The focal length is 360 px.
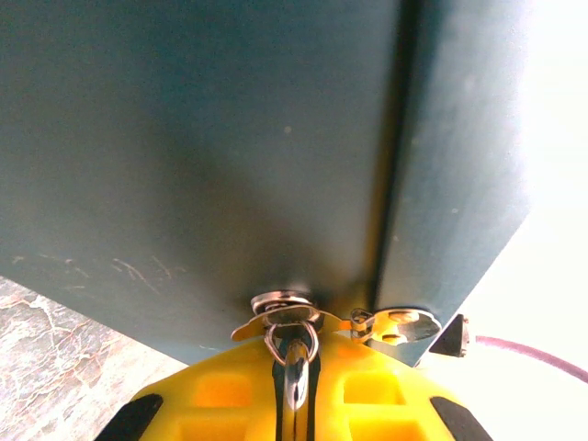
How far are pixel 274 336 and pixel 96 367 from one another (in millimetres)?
101

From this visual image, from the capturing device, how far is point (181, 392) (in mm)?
65

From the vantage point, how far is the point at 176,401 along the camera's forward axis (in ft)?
0.202

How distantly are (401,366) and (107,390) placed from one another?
130 millimetres

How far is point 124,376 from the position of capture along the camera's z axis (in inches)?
6.19

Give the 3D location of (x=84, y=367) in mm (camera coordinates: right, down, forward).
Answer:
(-77, 55, 134)

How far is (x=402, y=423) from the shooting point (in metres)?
0.058

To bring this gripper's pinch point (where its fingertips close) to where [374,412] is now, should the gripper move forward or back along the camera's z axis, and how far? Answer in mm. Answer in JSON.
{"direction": "back", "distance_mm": 34}

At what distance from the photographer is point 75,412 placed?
135mm

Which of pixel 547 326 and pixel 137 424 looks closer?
pixel 137 424

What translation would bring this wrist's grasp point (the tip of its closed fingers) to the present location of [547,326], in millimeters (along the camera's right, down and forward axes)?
(371, 117, 423)

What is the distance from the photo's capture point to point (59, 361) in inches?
4.81

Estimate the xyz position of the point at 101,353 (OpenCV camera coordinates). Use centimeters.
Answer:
(-7.4, 5.2, 14.1)

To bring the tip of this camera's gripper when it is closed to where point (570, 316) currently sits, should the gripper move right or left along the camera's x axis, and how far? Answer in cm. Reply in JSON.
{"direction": "right", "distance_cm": 39.7}

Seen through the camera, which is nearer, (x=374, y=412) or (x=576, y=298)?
(x=374, y=412)

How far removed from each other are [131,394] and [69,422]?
0.110 ft

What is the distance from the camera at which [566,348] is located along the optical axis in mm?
505

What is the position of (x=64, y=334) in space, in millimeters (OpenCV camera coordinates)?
(-77, 39, 122)

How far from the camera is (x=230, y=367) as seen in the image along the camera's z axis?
2.91 inches

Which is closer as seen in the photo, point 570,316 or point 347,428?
point 347,428

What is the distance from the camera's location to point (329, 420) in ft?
0.185

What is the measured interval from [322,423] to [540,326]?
599 millimetres

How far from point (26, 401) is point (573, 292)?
632 mm

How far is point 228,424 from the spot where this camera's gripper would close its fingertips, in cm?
3.7
